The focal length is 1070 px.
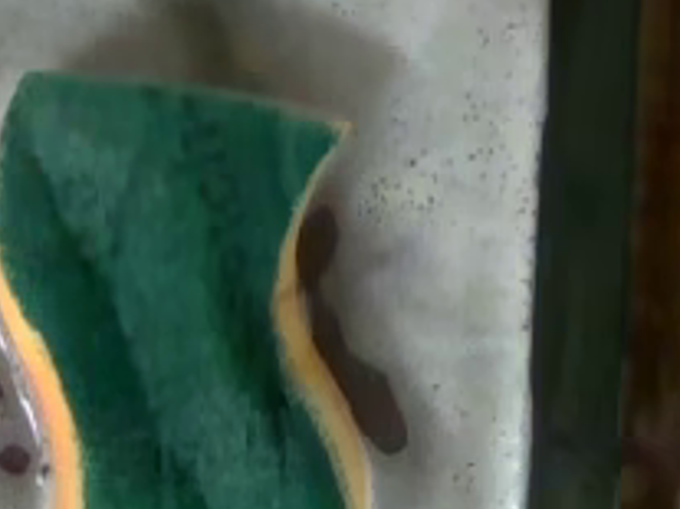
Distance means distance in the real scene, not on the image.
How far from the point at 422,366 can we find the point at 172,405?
0.209ft

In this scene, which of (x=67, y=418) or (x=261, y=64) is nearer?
(x=67, y=418)

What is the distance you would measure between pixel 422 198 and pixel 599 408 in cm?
6.9

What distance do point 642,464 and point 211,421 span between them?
0.11 metres

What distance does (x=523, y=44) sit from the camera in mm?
254

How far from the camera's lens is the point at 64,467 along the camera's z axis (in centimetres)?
21.6

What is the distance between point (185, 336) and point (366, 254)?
0.05 metres

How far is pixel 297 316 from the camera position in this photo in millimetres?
225

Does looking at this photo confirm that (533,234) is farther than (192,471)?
Yes

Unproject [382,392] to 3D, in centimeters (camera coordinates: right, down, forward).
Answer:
(1.0, 3.2, 25.0)

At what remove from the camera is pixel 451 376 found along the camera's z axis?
0.831ft

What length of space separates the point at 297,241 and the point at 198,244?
3.6cm

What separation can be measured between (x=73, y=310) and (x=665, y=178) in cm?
14.6

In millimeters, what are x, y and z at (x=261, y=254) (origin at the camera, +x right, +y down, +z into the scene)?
(-15, 0, 217)

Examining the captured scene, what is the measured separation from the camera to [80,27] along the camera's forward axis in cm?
23.5

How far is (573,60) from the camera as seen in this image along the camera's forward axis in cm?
25.7

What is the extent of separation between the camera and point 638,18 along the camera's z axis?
260 millimetres

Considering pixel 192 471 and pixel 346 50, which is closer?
pixel 192 471

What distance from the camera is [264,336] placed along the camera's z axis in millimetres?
218

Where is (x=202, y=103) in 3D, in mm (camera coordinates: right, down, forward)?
(-27, -30, 213)

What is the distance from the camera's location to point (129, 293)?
212 millimetres
